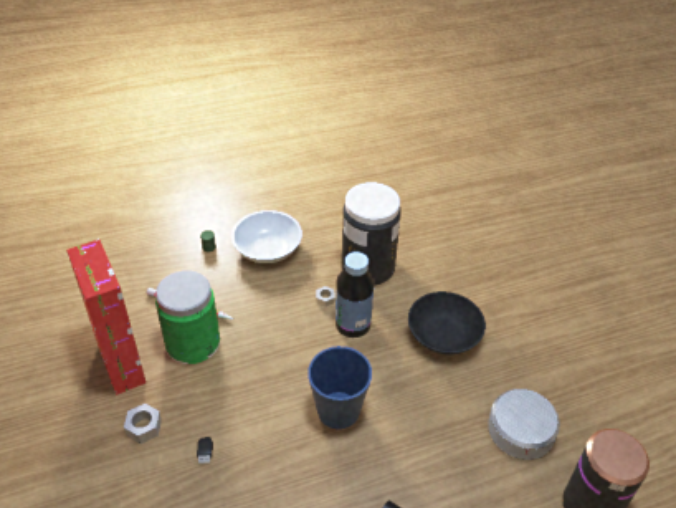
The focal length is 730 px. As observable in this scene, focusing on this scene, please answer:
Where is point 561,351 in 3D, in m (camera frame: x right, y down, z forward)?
(0.314, 0.137, 1.022)

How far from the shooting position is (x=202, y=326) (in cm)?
94.8

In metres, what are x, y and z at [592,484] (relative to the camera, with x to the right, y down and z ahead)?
(0.273, 0.245, 0.784)

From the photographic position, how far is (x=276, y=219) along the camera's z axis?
1.168 m

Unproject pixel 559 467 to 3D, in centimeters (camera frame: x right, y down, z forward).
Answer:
(27.2, 26.2, 90.0)

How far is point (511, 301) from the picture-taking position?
1085 millimetres

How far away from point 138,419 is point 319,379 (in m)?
0.232

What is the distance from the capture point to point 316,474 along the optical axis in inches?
35.05

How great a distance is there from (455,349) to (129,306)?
46.9 cm

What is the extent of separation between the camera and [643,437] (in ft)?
3.051

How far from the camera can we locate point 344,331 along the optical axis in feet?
3.374

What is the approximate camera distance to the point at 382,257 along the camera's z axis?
1.055 metres

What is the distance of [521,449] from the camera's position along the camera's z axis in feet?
2.909

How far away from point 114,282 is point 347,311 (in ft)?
1.021

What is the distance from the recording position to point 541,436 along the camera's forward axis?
2.920ft
